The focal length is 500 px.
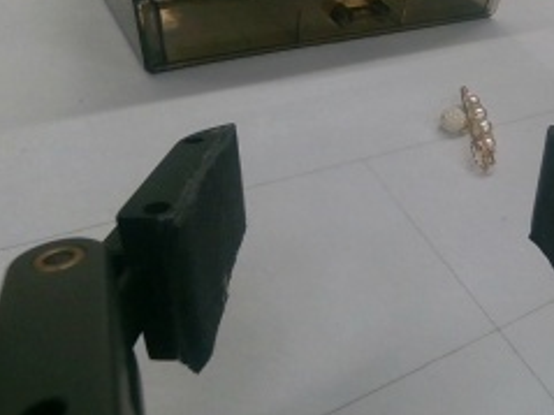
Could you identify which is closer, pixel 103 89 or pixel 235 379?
pixel 235 379

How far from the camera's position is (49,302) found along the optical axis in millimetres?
71

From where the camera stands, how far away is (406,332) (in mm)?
158

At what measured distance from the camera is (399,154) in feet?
0.72

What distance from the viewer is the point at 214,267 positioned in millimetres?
96

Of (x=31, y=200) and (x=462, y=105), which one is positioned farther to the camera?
(x=462, y=105)

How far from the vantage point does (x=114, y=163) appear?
207 millimetres

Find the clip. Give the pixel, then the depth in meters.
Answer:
[476,128], 0.228 meters

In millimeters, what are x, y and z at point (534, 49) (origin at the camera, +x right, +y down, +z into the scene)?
(163, -101, 299)

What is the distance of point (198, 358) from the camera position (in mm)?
90

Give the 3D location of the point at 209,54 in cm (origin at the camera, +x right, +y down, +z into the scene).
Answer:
(-3.2, -7.6, 25.8)

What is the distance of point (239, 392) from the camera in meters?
0.14

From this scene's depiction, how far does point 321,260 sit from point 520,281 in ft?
0.24

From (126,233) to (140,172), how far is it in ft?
0.42

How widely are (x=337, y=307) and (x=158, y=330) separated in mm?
87

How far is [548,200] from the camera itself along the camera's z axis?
3.99 inches

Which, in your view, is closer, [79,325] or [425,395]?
[79,325]

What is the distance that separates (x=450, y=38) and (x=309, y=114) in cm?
12.9
